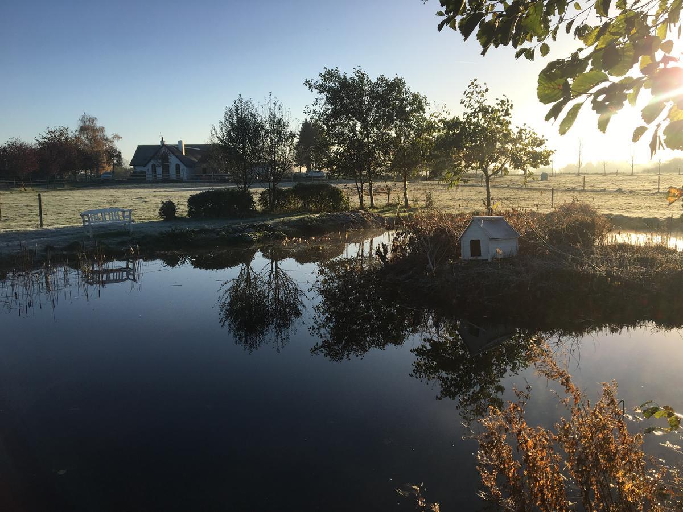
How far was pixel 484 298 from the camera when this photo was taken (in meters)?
10.3

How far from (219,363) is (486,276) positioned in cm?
622

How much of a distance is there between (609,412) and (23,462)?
573 cm

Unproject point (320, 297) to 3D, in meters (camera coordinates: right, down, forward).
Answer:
(-0.51, 0.99, 11.57)

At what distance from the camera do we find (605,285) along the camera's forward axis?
33.5 ft

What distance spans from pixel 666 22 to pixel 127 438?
19.3ft

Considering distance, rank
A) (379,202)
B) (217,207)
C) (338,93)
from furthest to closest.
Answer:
1. (379,202)
2. (338,93)
3. (217,207)

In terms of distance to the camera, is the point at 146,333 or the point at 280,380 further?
the point at 146,333

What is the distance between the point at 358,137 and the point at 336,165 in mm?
2203

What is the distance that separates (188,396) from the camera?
636 centimetres

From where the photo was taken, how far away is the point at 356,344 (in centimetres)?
852

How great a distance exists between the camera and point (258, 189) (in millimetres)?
49750

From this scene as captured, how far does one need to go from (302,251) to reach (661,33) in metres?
16.2

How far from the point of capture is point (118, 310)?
1041 centimetres

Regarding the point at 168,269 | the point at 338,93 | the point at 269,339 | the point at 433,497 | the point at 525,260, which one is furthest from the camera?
the point at 338,93

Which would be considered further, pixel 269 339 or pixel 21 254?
pixel 21 254

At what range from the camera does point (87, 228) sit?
62.4ft

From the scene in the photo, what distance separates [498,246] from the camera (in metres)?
11.6

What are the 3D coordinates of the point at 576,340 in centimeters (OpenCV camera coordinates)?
(403, 145, 823)

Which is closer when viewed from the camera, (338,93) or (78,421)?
(78,421)

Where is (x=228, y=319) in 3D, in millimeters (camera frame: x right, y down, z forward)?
(-2325, 1306, 9898)

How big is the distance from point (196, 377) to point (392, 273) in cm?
685

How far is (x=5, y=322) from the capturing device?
9492 millimetres
